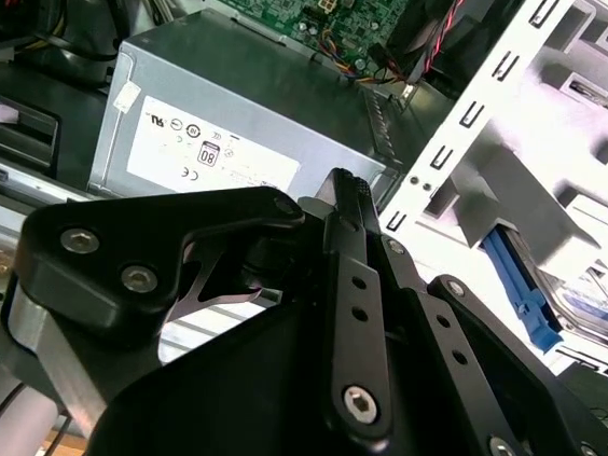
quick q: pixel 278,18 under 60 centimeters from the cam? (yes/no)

yes

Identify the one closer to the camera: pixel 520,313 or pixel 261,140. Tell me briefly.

The nearer one is pixel 261,140.

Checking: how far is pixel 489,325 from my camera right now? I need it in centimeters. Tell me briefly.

Its depth is about 10.2 centimeters.

